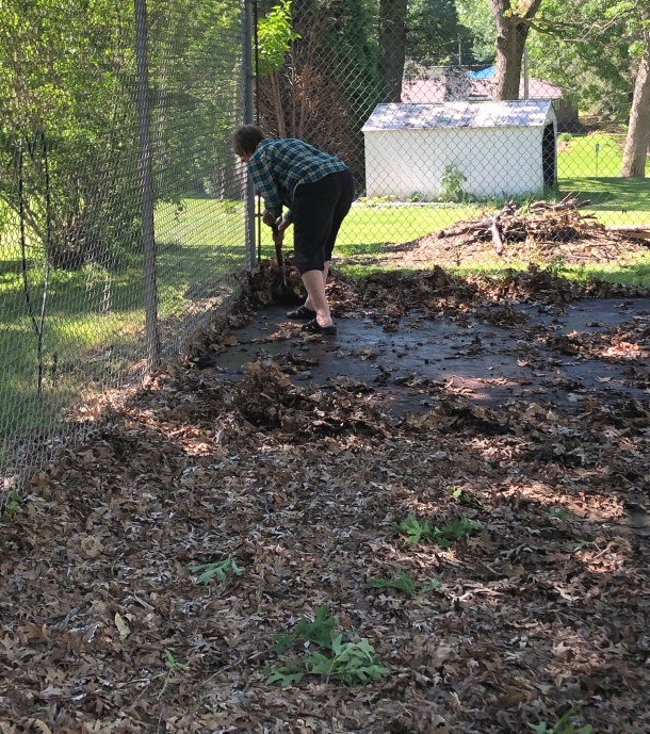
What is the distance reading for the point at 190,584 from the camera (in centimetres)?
337

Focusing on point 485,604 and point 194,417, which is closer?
point 485,604

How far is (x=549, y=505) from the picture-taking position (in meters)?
4.00

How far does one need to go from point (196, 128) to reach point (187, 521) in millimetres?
3941

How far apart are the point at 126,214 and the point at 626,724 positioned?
12.9 ft

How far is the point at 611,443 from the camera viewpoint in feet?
15.5

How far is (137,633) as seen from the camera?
3.02 metres

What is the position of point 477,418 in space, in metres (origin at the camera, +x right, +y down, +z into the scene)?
(0.83, 0.28, 5.08)

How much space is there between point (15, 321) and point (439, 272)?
546 cm

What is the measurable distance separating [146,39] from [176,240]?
138 cm

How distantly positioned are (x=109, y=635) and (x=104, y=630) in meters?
0.04

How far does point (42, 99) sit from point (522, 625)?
9.87ft

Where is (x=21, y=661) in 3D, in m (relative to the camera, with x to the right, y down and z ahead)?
(-0.92, 0.90, 2.85)

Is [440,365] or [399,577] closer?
[399,577]

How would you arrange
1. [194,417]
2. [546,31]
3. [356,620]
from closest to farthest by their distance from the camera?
[356,620] → [194,417] → [546,31]

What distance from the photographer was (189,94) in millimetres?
6729

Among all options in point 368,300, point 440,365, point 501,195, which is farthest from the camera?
point 501,195

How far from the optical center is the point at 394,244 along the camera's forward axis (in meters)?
12.7

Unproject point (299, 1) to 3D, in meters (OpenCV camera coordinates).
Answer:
(-0.56, -8.17, 20.93)

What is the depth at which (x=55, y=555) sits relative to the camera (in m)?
3.56

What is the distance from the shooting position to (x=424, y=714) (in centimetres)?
255

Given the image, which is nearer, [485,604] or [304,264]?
[485,604]

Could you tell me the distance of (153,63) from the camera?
229 inches
